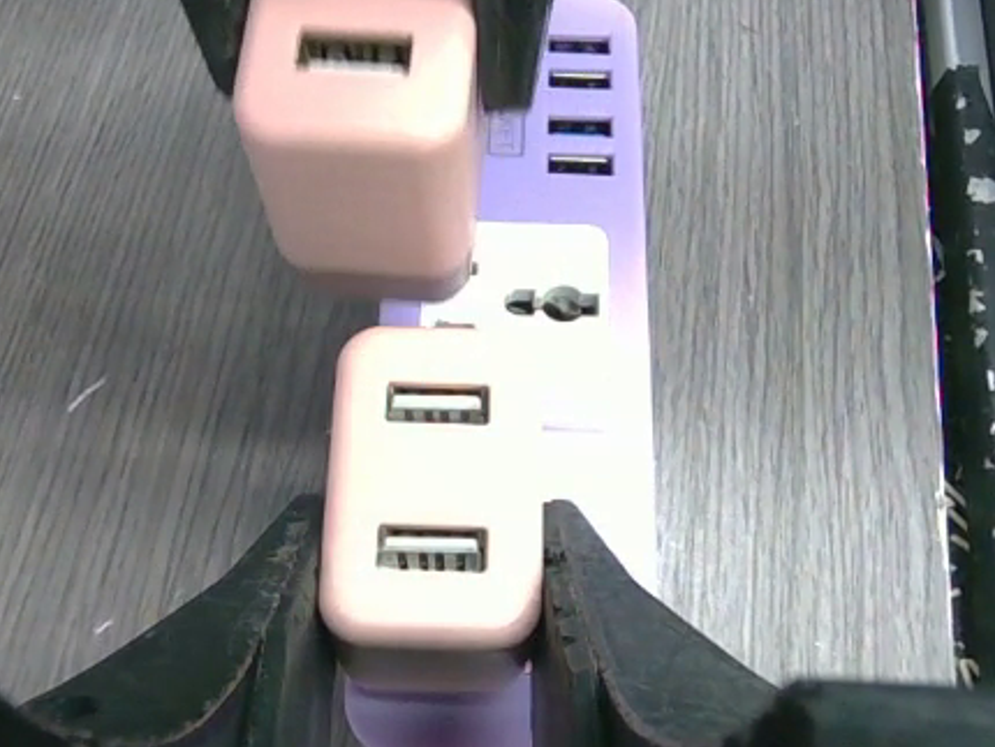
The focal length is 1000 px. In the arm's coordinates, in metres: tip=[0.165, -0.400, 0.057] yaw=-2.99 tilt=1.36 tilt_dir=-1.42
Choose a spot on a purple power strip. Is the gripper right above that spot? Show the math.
Purple power strip: pixel (563, 169)
Where the gripper would land: (427, 526)
Error right in the picture ≈ 0.026 m
Error up in the picture ≈ 0.079 m
Picture right, in the arm's axes = (cos(yaw), sin(yaw)) = (cos(-2.99), sin(-2.99)) = (-0.989, -0.151)
Picture up, in the arm's axes = (-sin(yaw), cos(yaw)) = (0.151, -0.989)
Move = error right × picture right + error up × picture up = 0.026 × (-0.989, -0.151) + 0.079 × (0.151, -0.989) = (-0.014, -0.082) m
Target = tip + move = (0.165, -0.400) + (-0.014, -0.082) = (0.151, -0.482) m
Distance to move = √((-0.014)² + (-0.082)²) = 0.083 m
Lined up (within 0.02 m)? 0.083 ≥ 0.02, so no
